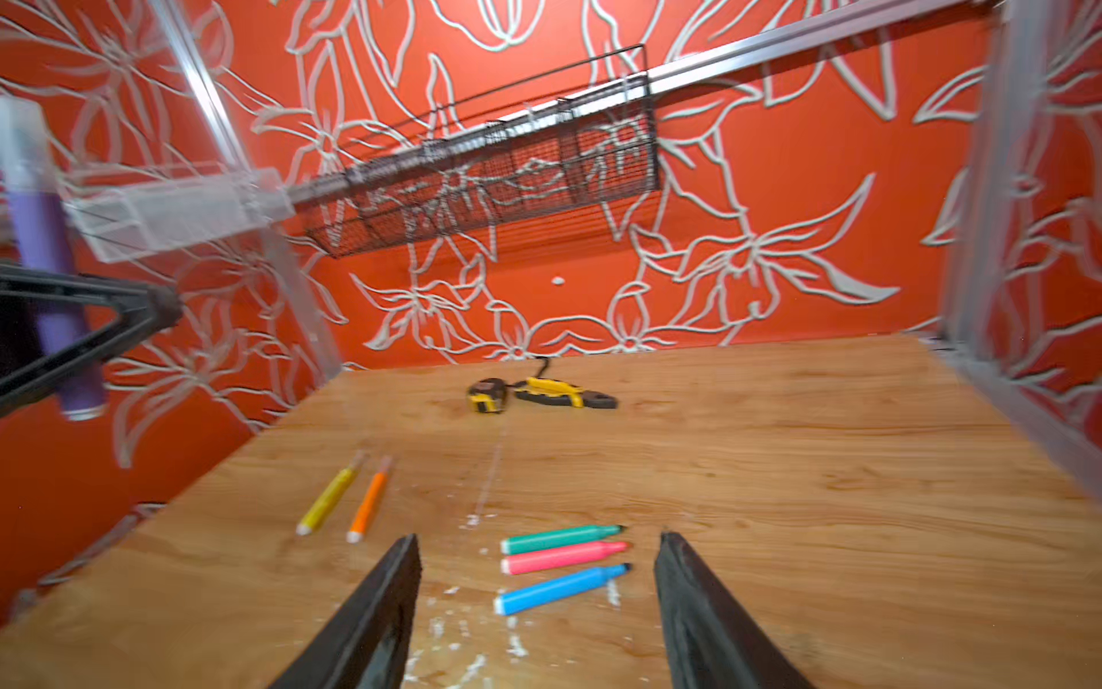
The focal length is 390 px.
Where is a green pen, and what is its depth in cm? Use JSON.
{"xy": [541, 541], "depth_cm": 38.4}
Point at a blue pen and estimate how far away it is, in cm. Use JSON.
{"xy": [557, 589], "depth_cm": 33.8}
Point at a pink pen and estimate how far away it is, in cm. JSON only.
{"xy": [579, 553], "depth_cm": 36.3}
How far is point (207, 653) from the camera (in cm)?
37.6
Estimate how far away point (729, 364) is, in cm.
59.0
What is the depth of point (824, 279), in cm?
59.1
